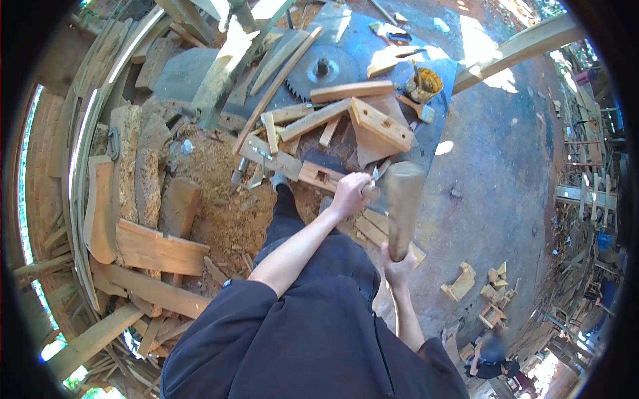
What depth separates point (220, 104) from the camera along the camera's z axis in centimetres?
47.7

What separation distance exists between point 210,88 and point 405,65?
0.727 metres

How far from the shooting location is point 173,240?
1219 millimetres

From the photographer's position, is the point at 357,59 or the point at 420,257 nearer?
the point at 357,59

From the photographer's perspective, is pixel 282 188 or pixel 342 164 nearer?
pixel 342 164

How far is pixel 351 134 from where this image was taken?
2.267 ft

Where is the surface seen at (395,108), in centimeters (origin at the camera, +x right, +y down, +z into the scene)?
(26.3, -34.2, 62.0)

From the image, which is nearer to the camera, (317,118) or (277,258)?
(277,258)

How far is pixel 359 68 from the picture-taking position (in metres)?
0.651

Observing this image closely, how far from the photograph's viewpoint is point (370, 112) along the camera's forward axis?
581 mm

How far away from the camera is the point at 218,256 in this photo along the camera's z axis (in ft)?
4.950

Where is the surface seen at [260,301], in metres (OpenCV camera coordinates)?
(-0.103, 0.163, 0.314)

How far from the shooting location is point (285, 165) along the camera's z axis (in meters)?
0.687

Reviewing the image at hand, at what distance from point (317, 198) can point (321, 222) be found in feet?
3.145

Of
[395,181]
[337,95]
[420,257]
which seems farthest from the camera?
[420,257]

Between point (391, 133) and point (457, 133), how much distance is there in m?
1.246

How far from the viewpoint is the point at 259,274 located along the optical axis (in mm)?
392

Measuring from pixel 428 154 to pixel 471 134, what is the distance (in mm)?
1178

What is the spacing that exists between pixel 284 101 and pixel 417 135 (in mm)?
515

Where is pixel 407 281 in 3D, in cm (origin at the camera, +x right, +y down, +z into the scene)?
(21.4, 18.5, 44.5)

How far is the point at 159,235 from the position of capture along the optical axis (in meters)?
1.119

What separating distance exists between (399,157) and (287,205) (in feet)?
2.006

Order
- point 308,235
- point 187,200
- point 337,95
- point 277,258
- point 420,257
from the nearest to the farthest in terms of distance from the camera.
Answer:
point 277,258 < point 308,235 < point 337,95 < point 187,200 < point 420,257
